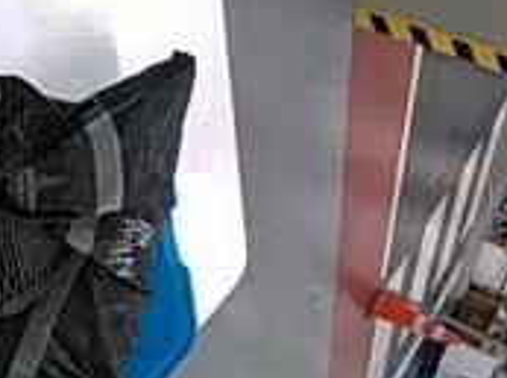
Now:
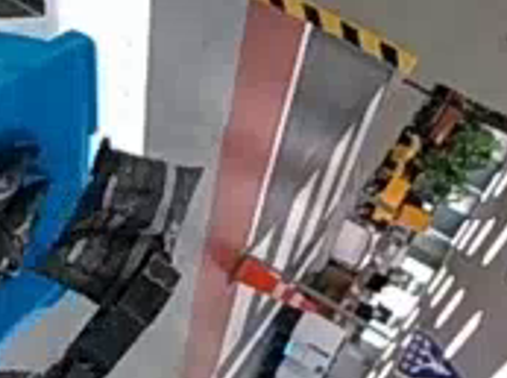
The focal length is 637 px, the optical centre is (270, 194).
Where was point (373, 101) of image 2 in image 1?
[500, 114]
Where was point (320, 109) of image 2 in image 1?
[443, 130]
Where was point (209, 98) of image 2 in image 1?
[323, 134]
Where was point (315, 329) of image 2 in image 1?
[462, 360]
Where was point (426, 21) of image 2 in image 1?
out of view
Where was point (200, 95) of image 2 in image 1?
[314, 132]
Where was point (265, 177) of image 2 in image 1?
[391, 205]
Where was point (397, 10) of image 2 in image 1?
out of view
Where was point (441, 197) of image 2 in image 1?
out of view
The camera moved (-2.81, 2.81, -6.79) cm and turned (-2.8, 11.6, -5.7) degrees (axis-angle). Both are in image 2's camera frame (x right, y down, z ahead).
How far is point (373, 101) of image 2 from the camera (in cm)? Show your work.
Match in image 1: (500, 114)
Lens distortion: small
With the camera's turn undone = (500, 114) rotated by (2.8, -11.6, 5.7) degrees = (371, 103)
Shift in x = 371 - 373 = -2 px, too small to triangulate
Estimated depth ≈ 682.3 cm
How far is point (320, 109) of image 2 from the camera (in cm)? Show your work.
Match in image 1: (443, 130)
Lens distortion: small
With the camera's turn undone = (443, 130) rotated by (2.8, -11.6, 5.7) degrees = (318, 112)
Shift in y = 112 - 109 = 3 px, too small to triangulate
Estimated depth ≈ 502.1 cm
